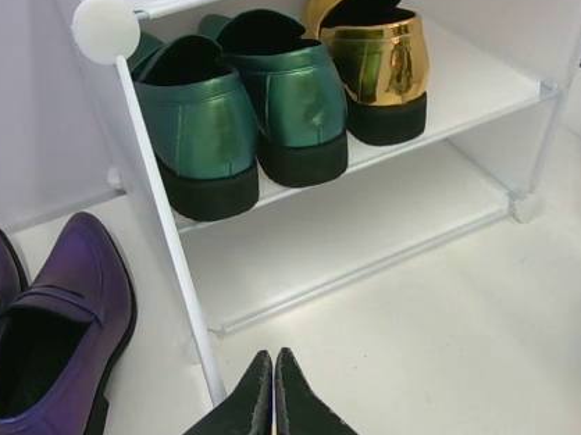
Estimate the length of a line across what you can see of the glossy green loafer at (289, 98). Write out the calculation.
True span ≈ 15.5 cm
Edges: (250, 11), (327, 181)
Apparent span = √((327 − 250)² + (181 − 11)²) = 187 px
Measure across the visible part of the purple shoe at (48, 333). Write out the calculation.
True span ≈ 10.4 cm
Edges: (6, 321), (119, 355)
Apparent span = √((119 − 6)² + (355 − 321)²) = 118 px
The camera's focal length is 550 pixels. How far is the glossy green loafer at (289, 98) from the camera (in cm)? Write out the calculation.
Depth = focal length × true span / apparent span = 550 × 15.5 / 187 = 45.6 cm
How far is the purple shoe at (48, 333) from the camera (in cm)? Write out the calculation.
Depth = focal length × true span / apparent span = 550 × 10.4 / 118 = 48.5 cm
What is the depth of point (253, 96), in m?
0.43
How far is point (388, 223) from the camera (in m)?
0.64
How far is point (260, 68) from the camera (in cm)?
41.9
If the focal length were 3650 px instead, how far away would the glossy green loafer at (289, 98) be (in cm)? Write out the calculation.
Depth = focal length × true span / apparent span = 3650 × 15.5 / 187 = 302.5 cm
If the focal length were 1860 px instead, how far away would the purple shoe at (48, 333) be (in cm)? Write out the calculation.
Depth = focal length × true span / apparent span = 1860 × 10.4 / 118 = 163.9 cm
